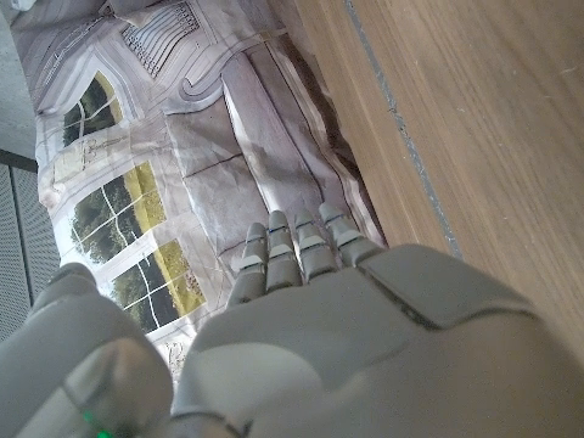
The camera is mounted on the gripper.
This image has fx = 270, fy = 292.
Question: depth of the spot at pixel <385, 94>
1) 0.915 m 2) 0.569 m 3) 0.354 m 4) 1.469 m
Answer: 3)

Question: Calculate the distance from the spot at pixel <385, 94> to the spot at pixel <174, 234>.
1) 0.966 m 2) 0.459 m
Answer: 2)

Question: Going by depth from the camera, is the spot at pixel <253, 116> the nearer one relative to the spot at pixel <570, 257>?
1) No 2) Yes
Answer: 1)

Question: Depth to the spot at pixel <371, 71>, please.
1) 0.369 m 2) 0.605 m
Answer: 1)

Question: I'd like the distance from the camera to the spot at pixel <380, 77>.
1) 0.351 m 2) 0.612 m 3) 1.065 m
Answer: 1)

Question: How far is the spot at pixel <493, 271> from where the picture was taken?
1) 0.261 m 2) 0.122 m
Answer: 1)

